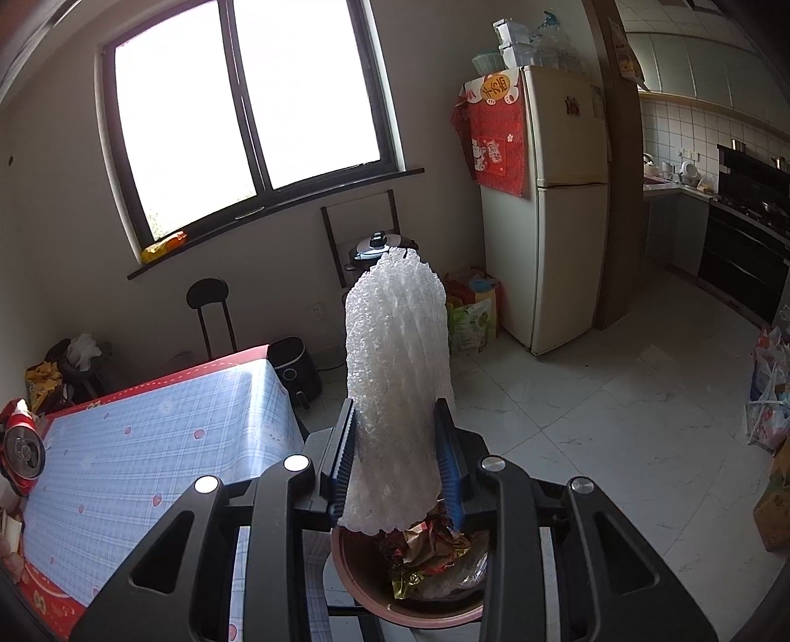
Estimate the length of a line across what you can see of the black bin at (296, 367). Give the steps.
True size ≈ 35.5 cm
Edge pixels: (280, 339), (310, 401)
Size in pixels = √((310 − 280)² + (401 − 339)²) = 69 px
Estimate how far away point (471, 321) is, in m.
1.488
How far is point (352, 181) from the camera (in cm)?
141.0
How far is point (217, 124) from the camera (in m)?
1.042
